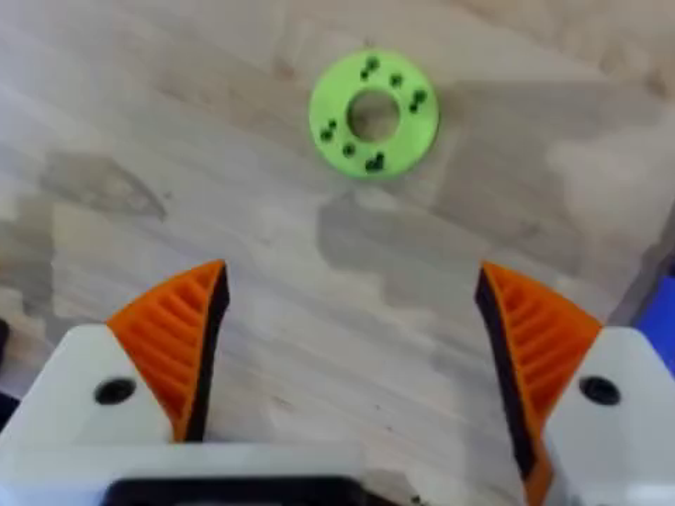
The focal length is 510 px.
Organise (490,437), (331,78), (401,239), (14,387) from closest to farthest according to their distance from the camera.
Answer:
(331,78) < (401,239) < (490,437) < (14,387)

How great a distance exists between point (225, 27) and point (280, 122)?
0.248 ft

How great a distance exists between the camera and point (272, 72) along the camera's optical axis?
1.198 ft

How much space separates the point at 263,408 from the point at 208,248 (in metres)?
0.146

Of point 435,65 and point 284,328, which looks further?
point 284,328

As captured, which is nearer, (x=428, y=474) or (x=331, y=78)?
(x=331, y=78)

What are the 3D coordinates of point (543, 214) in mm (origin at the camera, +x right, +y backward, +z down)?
(148, -367, -28)

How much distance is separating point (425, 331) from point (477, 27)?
0.223m

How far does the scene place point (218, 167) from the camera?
38.8cm

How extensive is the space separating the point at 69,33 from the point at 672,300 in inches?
18.21

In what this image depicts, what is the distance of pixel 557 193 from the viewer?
0.362 metres

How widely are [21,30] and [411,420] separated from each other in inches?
16.79

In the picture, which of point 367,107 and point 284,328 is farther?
point 284,328

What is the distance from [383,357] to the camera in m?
0.414

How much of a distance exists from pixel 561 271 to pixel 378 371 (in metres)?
0.160

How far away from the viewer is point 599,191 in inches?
14.09

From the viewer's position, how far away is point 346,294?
1.322ft

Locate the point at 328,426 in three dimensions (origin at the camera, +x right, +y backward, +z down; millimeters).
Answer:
(-8, -438, 147)

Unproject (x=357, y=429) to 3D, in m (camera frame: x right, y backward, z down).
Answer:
(0.017, -0.436, 0.149)

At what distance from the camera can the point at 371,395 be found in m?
0.425

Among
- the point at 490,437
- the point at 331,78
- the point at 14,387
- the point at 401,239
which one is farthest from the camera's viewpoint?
the point at 14,387

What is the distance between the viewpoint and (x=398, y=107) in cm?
35.2

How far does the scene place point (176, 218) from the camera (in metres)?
0.404
